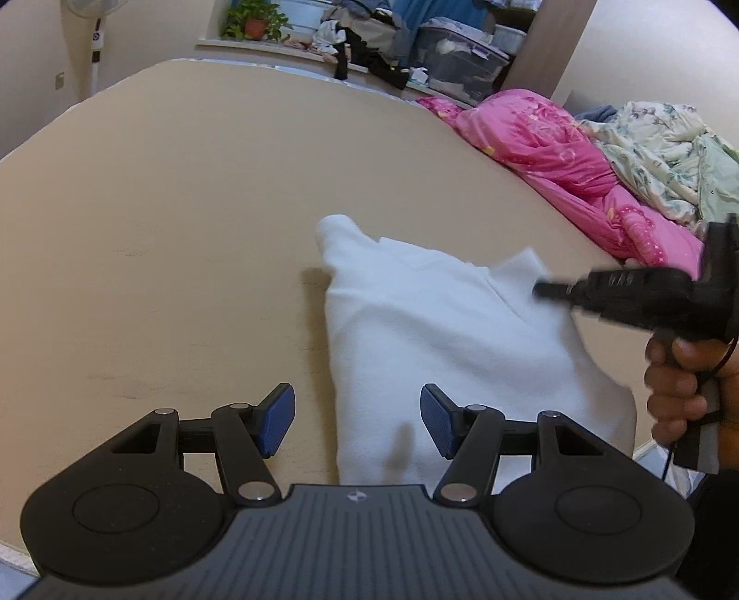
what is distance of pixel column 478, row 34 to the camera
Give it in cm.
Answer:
Approx. 163.1cm.
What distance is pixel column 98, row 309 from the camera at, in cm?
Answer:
Approx. 21.3cm.
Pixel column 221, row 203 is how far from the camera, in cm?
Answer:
Approx. 35.7cm.
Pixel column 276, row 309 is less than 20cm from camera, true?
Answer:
No.
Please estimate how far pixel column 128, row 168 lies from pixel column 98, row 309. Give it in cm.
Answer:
Approx. 25.5cm.
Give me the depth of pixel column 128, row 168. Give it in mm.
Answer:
Approx. 352mm.
